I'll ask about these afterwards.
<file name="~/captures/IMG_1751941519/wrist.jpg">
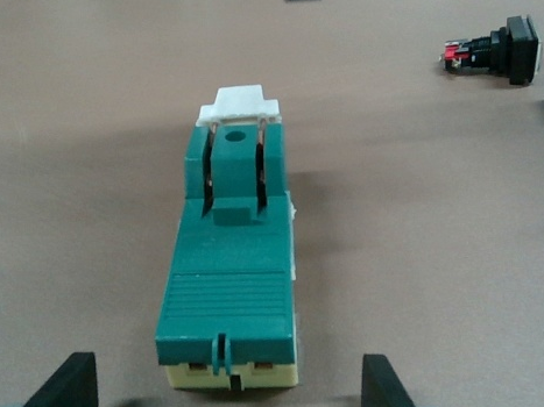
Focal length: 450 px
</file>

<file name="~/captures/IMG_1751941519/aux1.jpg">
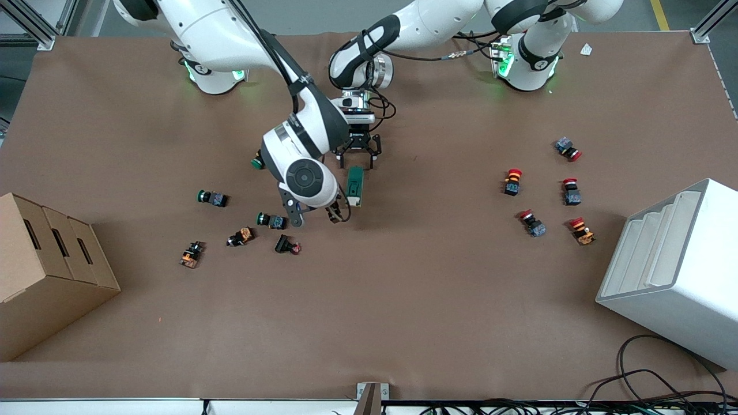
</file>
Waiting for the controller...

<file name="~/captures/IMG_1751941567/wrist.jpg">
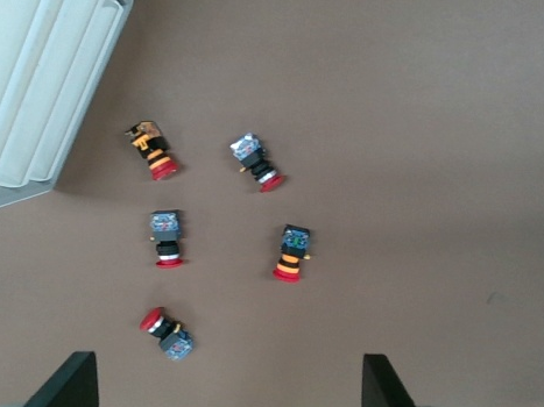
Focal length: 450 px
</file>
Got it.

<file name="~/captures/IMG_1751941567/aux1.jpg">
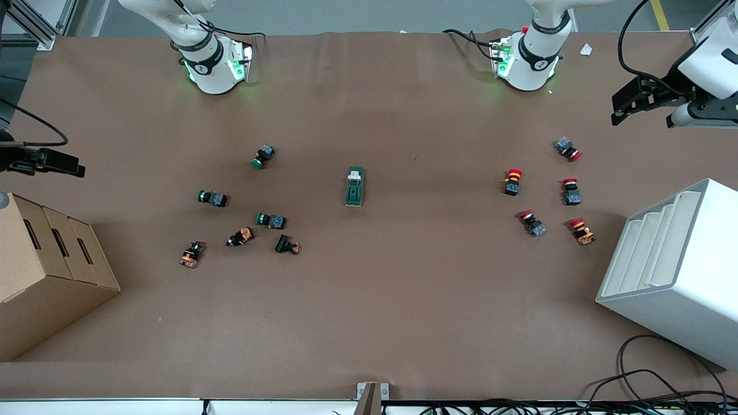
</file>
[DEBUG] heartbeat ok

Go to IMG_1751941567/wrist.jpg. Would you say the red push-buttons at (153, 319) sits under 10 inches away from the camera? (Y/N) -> N.
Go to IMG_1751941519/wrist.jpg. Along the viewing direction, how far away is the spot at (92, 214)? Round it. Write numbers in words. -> Nine inches.
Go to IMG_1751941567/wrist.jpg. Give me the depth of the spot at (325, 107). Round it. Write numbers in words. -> Twenty-four inches.
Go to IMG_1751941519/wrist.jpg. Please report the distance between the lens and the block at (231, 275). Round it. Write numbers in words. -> Six inches.
